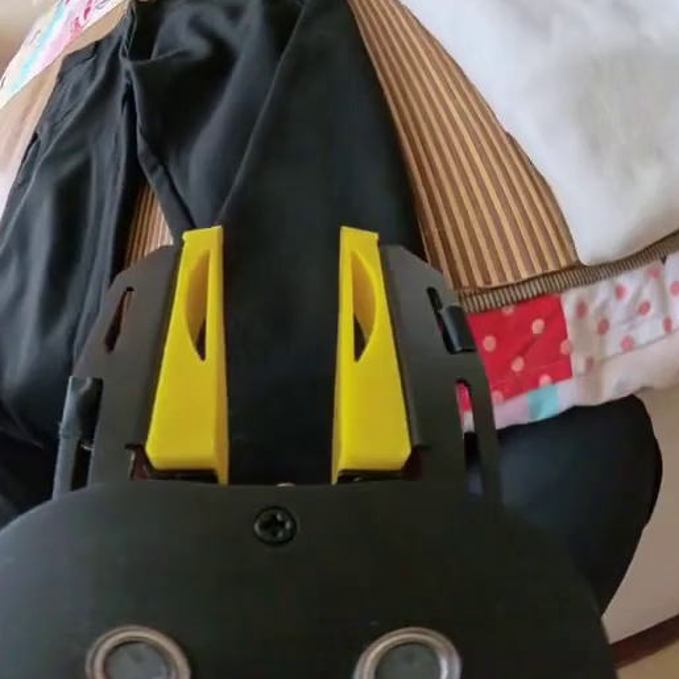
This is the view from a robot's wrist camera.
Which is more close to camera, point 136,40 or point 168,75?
From the camera's viewpoint, the closer of point 136,40 and point 168,75 is point 168,75.
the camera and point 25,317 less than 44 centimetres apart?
Yes
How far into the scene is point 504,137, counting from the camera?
Point 504,137 is at a depth of 20 centimetres.
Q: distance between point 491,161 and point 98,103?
In the real scene, point 491,161 and point 98,103 are separated by 47 centimetres, point to point.
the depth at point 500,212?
Seen from the camera, point 500,212 lies at a depth of 20 centimetres.
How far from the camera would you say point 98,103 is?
Point 98,103 lies at roughly 34 centimetres from the camera.
